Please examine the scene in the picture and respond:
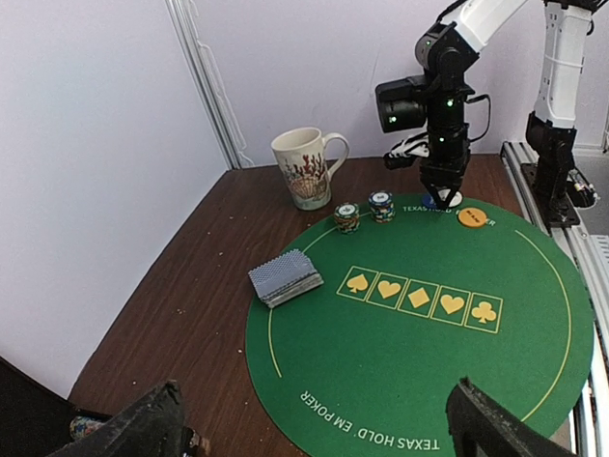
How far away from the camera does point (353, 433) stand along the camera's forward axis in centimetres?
29.1

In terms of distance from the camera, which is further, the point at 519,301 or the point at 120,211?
the point at 120,211

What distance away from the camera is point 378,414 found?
301mm

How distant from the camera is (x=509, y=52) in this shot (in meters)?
0.53

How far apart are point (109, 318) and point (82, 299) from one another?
0.07m

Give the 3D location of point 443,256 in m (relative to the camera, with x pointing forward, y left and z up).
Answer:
(0.448, -0.205, -0.040)

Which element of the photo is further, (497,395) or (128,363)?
(128,363)

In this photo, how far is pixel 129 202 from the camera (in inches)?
22.97

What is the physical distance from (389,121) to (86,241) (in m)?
0.53

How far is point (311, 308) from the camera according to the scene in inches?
17.25

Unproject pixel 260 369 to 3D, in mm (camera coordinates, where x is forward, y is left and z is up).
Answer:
(381, 57, -177)

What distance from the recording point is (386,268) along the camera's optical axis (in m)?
0.46

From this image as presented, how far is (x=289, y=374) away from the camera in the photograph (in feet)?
1.20

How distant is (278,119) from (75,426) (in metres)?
0.78

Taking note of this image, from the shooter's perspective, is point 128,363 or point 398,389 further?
point 128,363

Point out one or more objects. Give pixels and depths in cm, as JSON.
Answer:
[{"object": "card deck", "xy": [286, 276], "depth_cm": 46.4}, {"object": "orange disc", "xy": [471, 218], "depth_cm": 48.8}]

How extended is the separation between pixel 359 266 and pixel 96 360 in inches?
18.64

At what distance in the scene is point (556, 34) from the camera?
31.1 centimetres
